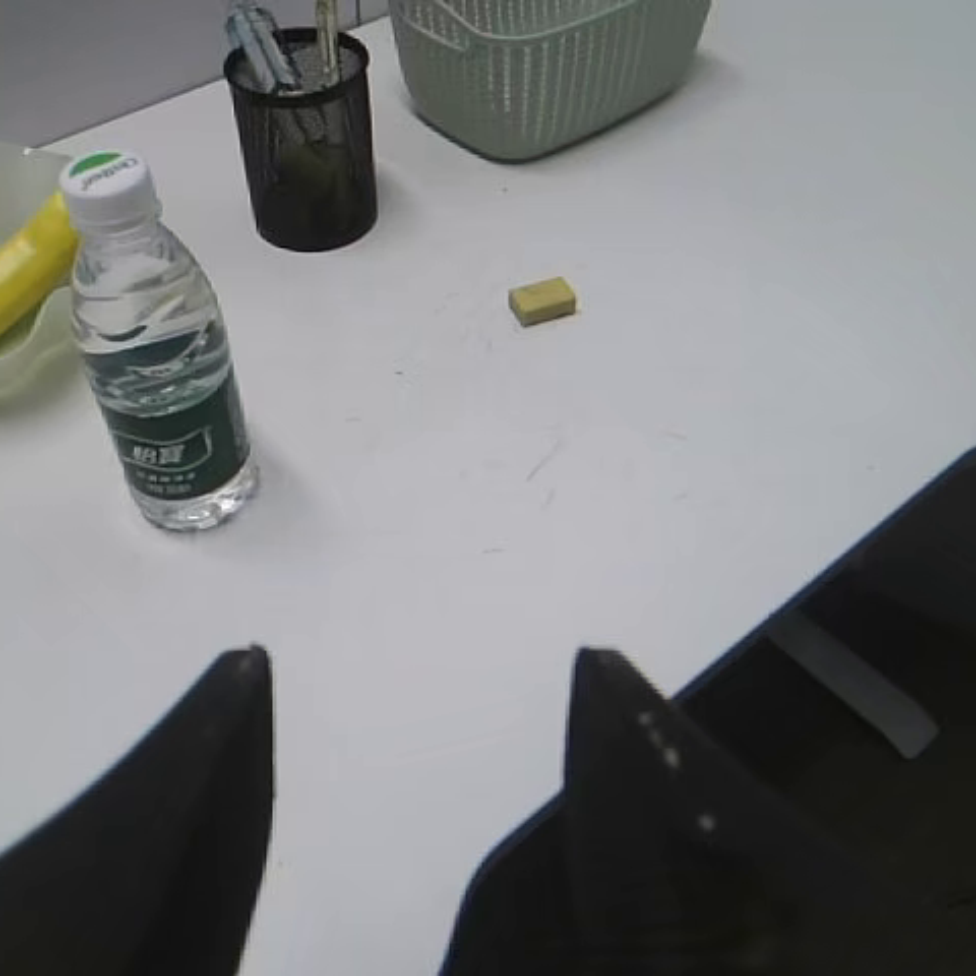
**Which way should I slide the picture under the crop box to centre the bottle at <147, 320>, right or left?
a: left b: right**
b: right

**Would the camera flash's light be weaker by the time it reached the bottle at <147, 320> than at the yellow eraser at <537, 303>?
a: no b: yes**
a: no

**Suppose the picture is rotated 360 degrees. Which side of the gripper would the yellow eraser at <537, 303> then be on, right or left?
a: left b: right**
b: right

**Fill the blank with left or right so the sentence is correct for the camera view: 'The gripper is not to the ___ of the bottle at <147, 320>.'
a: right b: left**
b: left

